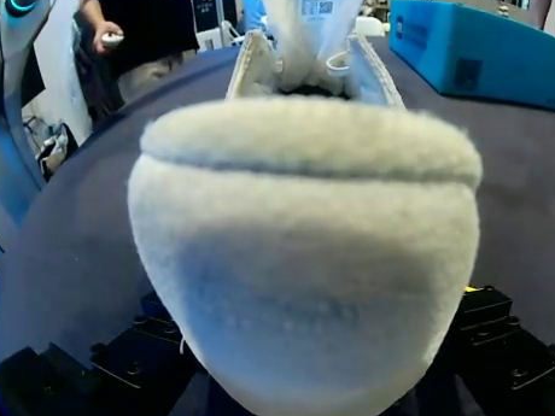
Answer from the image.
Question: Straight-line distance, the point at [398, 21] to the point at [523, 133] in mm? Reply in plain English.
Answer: roughly 389 mm

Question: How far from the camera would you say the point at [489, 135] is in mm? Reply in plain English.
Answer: I'd estimate 201 mm.

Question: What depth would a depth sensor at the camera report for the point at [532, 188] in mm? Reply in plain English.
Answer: I'd say 139 mm.

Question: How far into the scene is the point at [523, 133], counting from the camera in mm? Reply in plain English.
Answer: It's about 194 mm away.

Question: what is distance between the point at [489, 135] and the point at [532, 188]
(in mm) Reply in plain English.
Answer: About 91 mm, straight-line.

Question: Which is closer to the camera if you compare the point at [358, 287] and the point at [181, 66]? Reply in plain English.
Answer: The point at [358, 287] is nearer.

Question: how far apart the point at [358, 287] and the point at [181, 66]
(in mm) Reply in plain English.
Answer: Somewhere around 839 mm.

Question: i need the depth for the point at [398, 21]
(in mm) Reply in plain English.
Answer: Roughly 400 mm.

